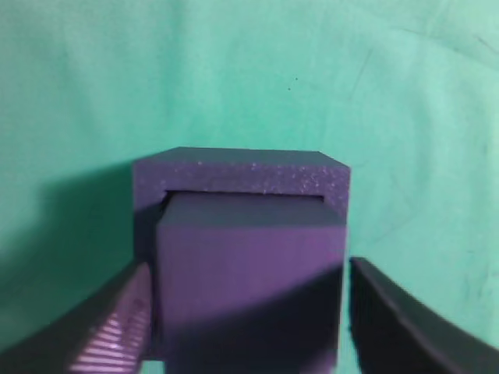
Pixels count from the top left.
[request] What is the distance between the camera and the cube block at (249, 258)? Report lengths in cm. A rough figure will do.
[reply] 10 centimeters.
